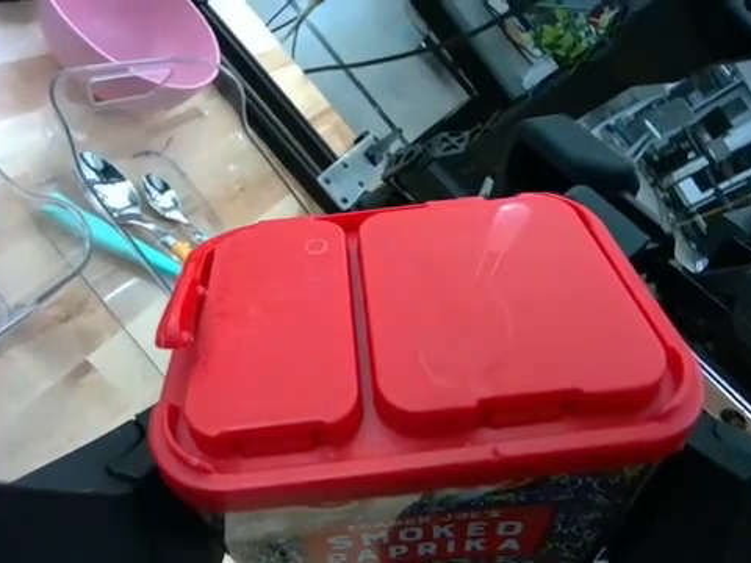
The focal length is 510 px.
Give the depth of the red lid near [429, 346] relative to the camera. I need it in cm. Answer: 6 centimetres.
